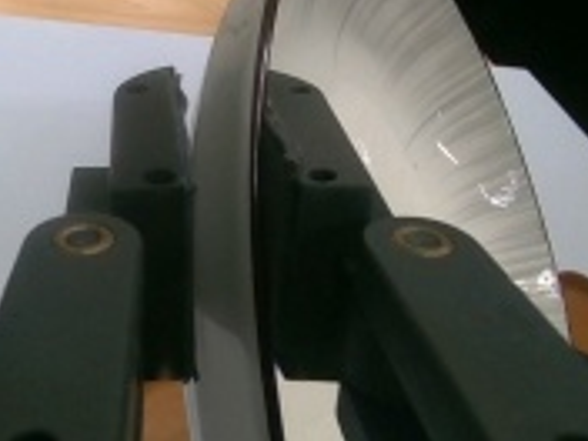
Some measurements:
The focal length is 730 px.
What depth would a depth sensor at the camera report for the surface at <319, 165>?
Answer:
Roughly 8.9 cm.
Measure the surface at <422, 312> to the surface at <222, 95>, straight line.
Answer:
approx 4.7 cm
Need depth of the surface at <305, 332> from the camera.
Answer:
Approximately 9.1 cm.
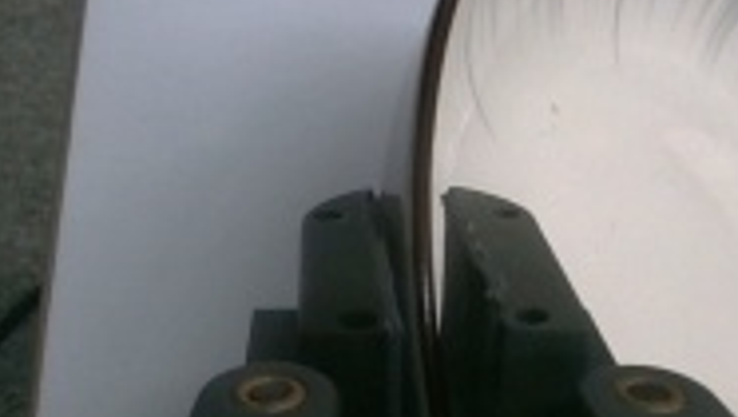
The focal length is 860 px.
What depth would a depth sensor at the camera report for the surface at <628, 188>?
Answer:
Roughly 18.9 cm.
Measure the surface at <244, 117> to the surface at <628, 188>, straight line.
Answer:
approx 8.5 cm
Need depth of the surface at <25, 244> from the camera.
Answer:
Approximately 80.8 cm.
